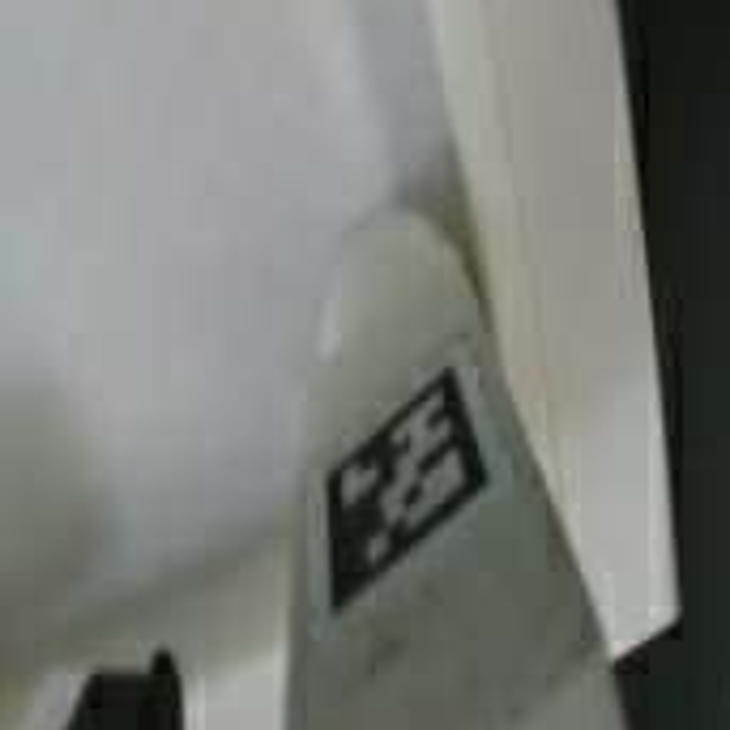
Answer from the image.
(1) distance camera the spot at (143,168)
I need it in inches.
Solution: 5.4 in.
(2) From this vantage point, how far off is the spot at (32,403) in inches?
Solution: 5.8 in.
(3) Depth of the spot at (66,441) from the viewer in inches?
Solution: 5.9 in.
